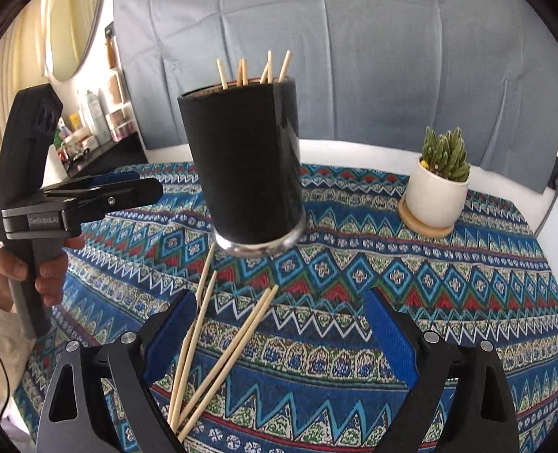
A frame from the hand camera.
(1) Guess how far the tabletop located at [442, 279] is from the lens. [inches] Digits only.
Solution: 7.2
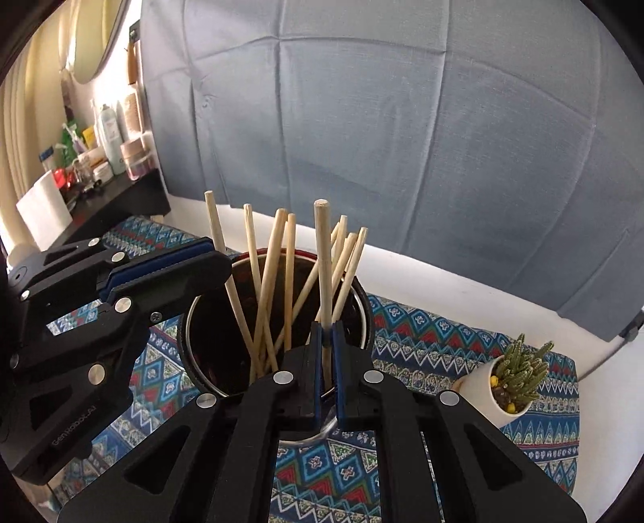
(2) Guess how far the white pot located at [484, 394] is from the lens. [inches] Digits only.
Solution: 7.0
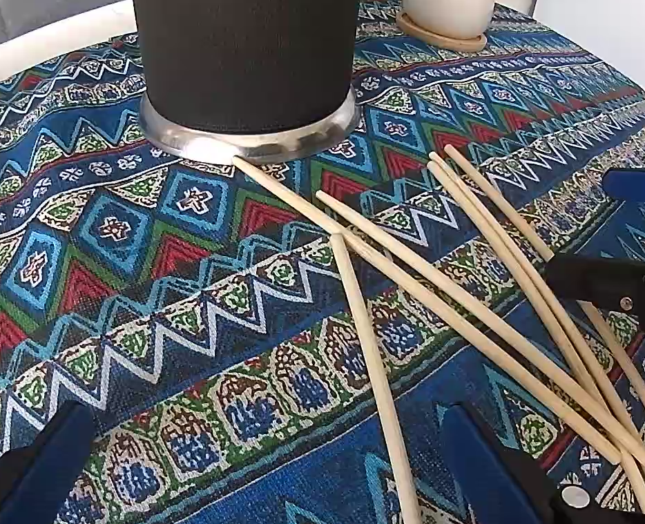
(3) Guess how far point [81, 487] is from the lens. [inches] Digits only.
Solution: 3.6
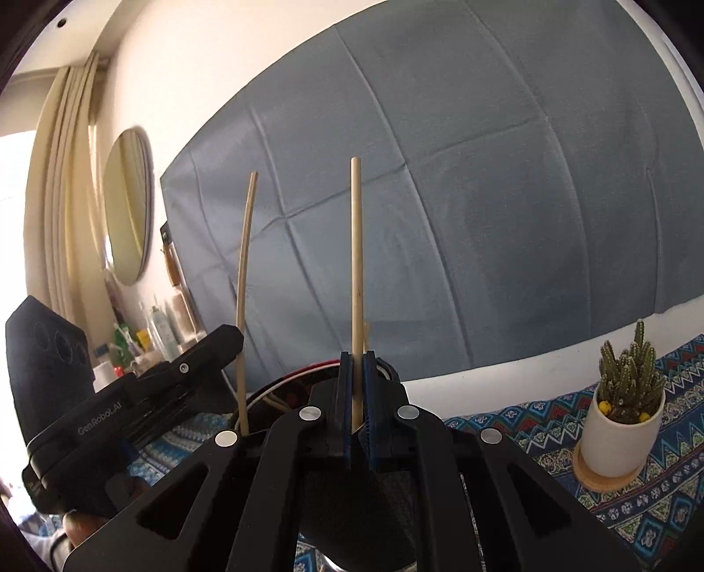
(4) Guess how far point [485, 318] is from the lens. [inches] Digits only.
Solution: 13.3
